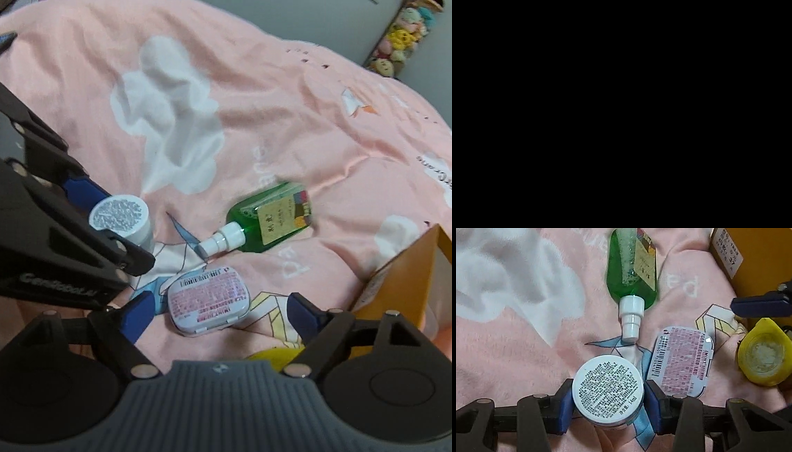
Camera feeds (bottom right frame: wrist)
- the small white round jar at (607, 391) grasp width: 1.5 inches
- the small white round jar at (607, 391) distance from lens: 5.2 inches
